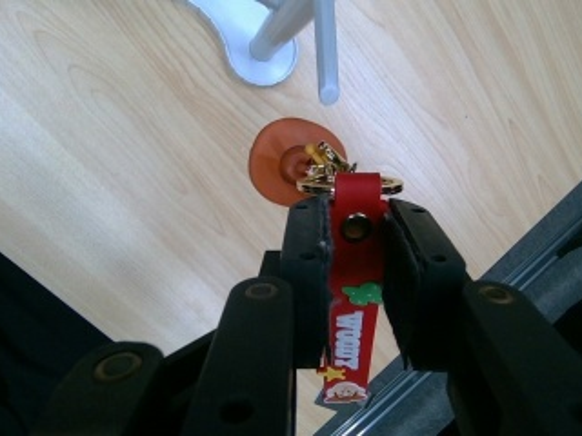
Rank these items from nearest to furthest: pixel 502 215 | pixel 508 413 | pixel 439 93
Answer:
pixel 508 413 → pixel 439 93 → pixel 502 215

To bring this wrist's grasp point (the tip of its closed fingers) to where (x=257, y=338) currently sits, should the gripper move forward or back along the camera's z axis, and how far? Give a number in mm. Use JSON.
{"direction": "back", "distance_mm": 49}

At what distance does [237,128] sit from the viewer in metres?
0.344

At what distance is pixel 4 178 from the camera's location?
319 millimetres

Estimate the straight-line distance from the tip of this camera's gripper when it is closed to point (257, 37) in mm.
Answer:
222

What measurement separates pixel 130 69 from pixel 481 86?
321 millimetres

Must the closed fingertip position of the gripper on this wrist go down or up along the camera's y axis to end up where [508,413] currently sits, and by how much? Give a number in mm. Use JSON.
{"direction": "down", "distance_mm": 20}

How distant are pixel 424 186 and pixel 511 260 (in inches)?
40.93

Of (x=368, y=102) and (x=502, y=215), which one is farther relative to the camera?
(x=502, y=215)

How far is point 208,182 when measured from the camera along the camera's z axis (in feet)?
1.144

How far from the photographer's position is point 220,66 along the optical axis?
330 millimetres

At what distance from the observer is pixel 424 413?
1.214 metres

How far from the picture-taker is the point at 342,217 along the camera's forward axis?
0.104 m

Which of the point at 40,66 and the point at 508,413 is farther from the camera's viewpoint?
the point at 40,66

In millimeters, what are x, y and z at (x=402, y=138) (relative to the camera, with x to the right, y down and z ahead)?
(109, -77, 376)

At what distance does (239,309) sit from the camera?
7.0 cm

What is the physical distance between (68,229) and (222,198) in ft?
0.411

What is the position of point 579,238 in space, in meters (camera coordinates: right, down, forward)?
(0.951, 0.069, 1.224)

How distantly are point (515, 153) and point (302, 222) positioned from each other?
397 millimetres

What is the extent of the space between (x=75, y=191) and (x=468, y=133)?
363 millimetres

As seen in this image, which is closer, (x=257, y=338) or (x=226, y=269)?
(x=257, y=338)

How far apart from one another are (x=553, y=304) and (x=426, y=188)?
1223 millimetres

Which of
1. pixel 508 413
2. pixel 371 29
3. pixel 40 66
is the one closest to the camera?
pixel 508 413

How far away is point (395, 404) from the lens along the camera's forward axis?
1.186 m

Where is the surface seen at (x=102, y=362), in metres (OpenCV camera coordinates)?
(-0.028, 0.022, 0.062)

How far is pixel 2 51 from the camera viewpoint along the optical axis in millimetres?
301

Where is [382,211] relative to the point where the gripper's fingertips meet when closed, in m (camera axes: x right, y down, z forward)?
(0.007, -0.008, -0.006)
